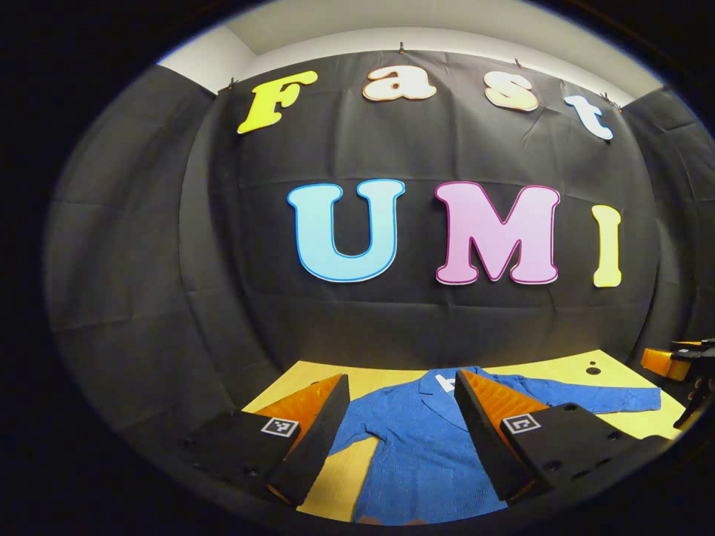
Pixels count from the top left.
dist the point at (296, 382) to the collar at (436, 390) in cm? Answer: 41.5
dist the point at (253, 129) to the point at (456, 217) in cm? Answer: 81.1
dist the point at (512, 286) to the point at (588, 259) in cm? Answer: 30.7
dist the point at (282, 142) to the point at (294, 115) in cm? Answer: 12.6
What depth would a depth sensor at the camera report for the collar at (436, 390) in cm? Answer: 52.7
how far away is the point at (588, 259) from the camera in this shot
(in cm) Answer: 48.2
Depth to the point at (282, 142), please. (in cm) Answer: 67.3
